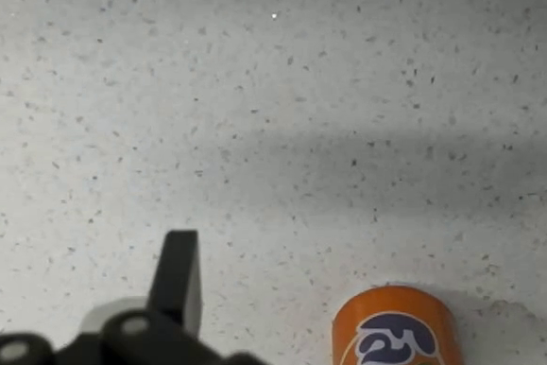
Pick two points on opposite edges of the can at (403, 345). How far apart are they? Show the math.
True span ≈ 5.5 cm
Edges: (331, 351), (458, 342)
Span in the image = √((458 - 331)² + (351 - 342)²) = 127 px
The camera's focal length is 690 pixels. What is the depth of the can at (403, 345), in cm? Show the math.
Distance = focal length · true span / span in the image = 690 · 5.5 / 127 = 29.9 cm
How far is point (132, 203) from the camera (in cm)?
30.3
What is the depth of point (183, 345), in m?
0.107
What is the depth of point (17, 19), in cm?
26.3
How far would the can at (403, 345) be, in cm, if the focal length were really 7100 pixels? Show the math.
Distance = focal length · true span / span in the image = 7100 · 5.5 / 127 = 307.5 cm
